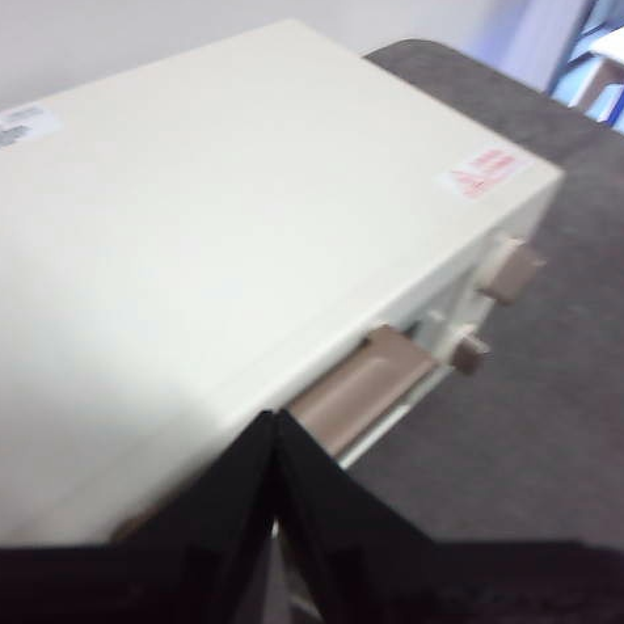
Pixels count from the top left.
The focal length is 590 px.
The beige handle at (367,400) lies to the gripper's right.
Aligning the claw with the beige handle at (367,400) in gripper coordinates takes 3 centimeters to the right and 4 centimeters down.
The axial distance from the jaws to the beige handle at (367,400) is 9 centimeters.
